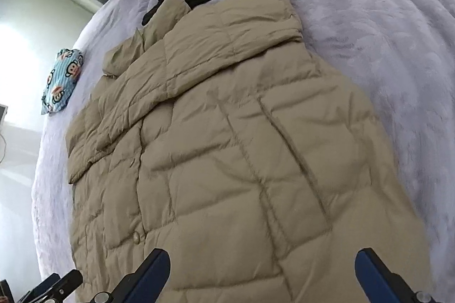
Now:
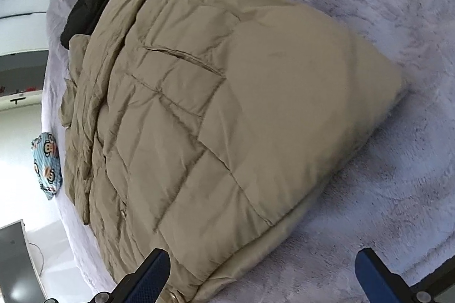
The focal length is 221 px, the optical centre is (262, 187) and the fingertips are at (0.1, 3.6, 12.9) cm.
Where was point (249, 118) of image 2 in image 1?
[332, 279]
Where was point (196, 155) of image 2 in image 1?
[270, 274]
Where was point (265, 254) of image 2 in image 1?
out of view
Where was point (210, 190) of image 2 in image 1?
out of view
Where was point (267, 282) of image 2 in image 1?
out of view
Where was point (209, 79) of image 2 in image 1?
[319, 223]
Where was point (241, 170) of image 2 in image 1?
out of view
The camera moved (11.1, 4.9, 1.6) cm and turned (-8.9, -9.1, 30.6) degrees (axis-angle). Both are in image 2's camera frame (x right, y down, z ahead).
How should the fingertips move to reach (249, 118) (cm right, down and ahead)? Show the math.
Match in image 1: (332, 279)
Lens distortion: too large to triangulate
Estimated depth ≈ 12.9 cm
Right of the camera ≈ -0.8 cm
Down from the camera ≈ -4.2 cm
Offset = (right, down, depth) − fingertips = (-0.8, -4.2, 12.9) − (0.1, 3.6, 12.9) = (-0.9, -7.8, 0.0) cm
Would the fingertips close on that exact spot? no
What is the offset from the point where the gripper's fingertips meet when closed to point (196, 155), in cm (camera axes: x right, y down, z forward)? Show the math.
Match in image 1: (270, 274)
Lens distortion: small
Without the rotation = (270, 274) rotated by (8.9, 9.1, -30.6) degrees = (337, 215)
Disparity in x = 337 − 196 = 141 px
Pixels from centre = 337 − 262 = 75 px
Depth = (focal length × move right − pixels from centre × move ahead) ÷ disparity = (221 × 11.1 − 75 × 1.6) ÷ 141 = (2453.1 − 120) ÷ 141 = 2333.1 ÷ 141 = 16.5 cm
Right of the camera ≈ -5.1 cm
Down from the camera ≈ -2.5 cm
Offset = (right, down, depth) − fingertips = (-5.1, -2.5, 16.5) − (0.1, 3.6, 12.9) = (-5.2, -6.1, 3.6) cm
Would the fingertips close on that exact spot? no
